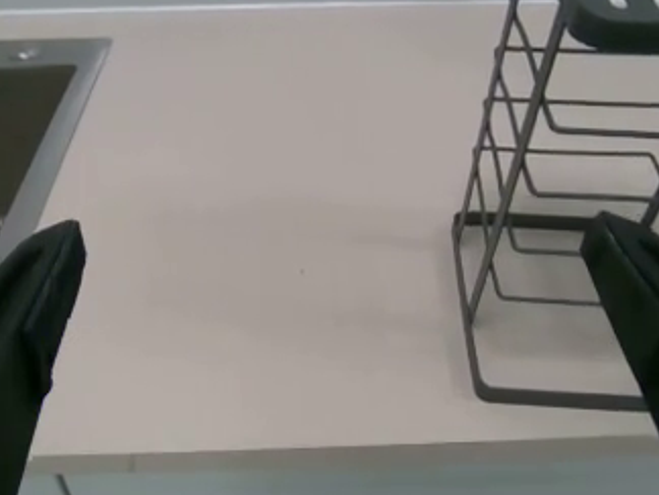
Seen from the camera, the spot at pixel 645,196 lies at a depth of 466 mm.
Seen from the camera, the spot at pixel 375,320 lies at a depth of 379 mm.
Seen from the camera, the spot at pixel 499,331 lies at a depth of 375 mm.
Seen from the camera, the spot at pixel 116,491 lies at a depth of 344 mm.
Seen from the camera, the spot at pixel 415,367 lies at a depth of 354 mm.
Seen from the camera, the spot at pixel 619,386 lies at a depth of 348 mm.
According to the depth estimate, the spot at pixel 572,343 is 369 mm from the camera.
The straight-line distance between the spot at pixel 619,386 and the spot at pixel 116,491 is 271 mm.
